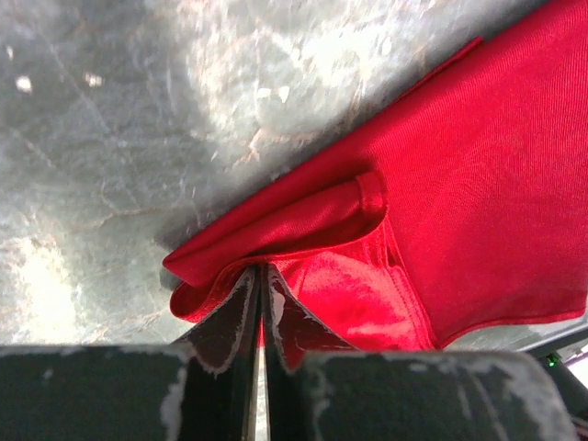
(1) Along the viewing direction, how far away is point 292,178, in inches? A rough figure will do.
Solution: Close to 5 in.
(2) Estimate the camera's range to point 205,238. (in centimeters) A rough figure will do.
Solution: Roughly 13 cm from the viewpoint.
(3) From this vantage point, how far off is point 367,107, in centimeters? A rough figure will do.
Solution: Close to 12 cm.
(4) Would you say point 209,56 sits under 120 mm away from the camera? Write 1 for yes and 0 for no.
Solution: 1
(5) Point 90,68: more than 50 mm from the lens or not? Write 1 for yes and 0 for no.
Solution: 1
